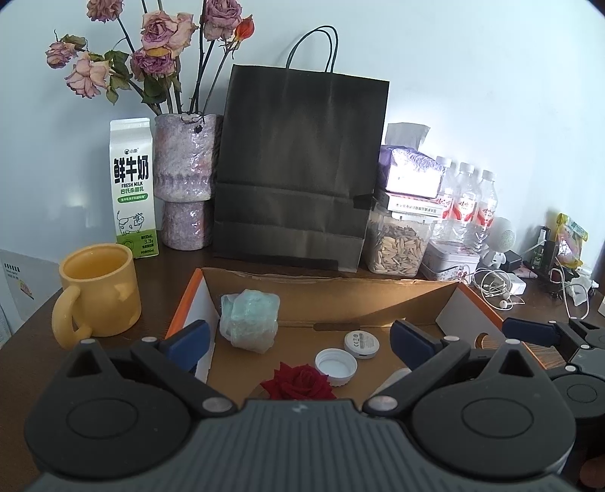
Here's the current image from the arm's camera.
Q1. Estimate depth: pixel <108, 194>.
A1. about 54.4cm

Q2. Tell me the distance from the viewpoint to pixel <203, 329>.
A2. about 12.5cm

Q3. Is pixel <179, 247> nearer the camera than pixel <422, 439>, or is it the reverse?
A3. pixel <422, 439>

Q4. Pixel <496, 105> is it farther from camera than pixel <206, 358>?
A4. yes

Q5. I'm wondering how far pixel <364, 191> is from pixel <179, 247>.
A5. about 33.6cm

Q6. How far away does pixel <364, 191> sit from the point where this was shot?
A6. about 43.6cm

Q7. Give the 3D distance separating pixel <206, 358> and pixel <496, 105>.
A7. about 72.4cm

